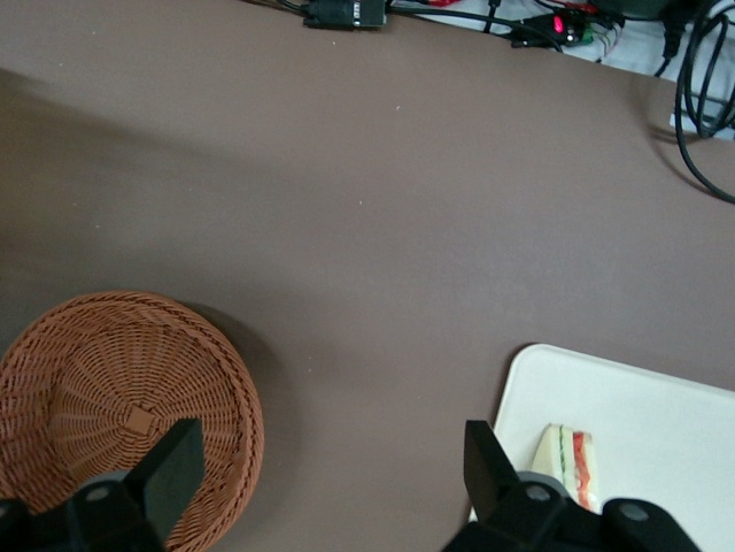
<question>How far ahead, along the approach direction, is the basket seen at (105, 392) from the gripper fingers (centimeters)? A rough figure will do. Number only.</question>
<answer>31</answer>
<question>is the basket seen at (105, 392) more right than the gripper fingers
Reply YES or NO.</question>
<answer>NO</answer>
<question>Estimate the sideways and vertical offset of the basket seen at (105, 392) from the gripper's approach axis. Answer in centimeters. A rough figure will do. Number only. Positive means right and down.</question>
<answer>(-28, 12)</answer>
